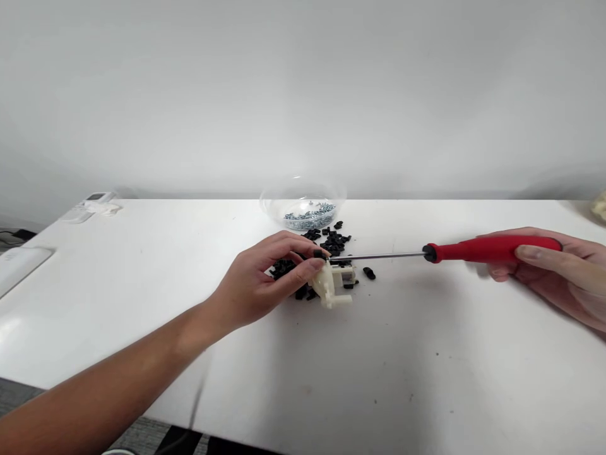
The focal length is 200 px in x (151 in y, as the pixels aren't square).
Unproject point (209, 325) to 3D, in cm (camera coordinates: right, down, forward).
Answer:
(-8.6, 12.1, 18.9)

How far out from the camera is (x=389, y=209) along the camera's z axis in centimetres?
33.8

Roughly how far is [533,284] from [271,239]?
1.020ft

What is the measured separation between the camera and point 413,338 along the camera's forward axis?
211mm

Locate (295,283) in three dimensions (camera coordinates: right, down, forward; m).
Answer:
(-0.007, 0.070, 0.188)

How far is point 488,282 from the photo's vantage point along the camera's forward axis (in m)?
0.238

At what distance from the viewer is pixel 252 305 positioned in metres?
0.187

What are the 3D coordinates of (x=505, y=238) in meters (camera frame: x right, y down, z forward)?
(0.200, 0.014, 0.190)

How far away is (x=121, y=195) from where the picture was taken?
1.999ft

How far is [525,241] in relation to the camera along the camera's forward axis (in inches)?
7.21

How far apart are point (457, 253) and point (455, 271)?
3.76 inches

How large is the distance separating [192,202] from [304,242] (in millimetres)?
343

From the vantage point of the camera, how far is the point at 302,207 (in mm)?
371

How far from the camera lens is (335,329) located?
0.230 m

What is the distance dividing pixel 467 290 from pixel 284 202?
329 millimetres

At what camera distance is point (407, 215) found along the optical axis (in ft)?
1.062
